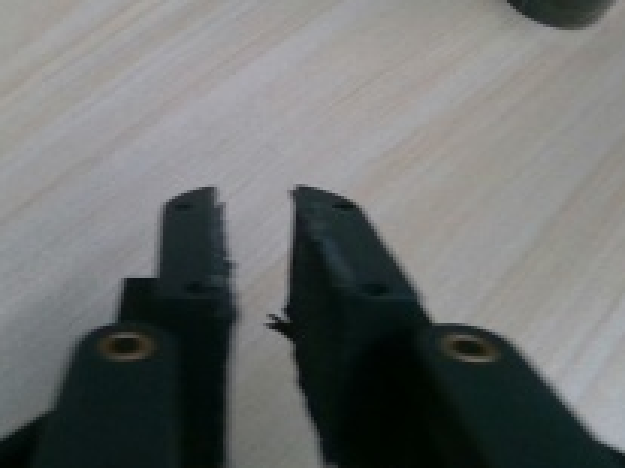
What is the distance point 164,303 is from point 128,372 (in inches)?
0.44

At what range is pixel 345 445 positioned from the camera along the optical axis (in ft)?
0.27

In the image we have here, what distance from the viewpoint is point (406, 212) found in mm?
167

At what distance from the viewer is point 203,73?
0.557 feet

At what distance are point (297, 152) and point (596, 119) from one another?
9.0cm

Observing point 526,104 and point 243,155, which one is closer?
point 243,155

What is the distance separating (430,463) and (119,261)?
89mm

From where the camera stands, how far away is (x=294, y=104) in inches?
6.82

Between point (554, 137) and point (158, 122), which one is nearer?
point (158, 122)

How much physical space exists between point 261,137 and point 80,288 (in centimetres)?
6.0

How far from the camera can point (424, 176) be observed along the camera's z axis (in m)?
0.17

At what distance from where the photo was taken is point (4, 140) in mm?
146

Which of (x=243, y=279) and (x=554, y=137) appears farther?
(x=554, y=137)

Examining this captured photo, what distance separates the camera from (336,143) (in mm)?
171

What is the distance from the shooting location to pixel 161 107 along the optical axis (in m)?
0.16

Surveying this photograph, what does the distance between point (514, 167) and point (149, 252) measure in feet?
0.33

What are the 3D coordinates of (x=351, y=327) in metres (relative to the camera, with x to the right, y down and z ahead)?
(0.004, 0.011, 0.078)

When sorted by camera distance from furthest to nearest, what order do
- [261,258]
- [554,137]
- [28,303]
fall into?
[554,137] → [261,258] → [28,303]

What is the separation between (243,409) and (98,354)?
0.07 meters

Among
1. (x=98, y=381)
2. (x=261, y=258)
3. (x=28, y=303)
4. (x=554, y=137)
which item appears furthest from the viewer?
(x=554, y=137)

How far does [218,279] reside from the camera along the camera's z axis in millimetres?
79

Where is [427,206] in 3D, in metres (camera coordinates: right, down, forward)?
(0.027, -0.007, 0.170)

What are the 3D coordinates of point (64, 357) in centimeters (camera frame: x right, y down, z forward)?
(-5.1, 2.5, 12.9)
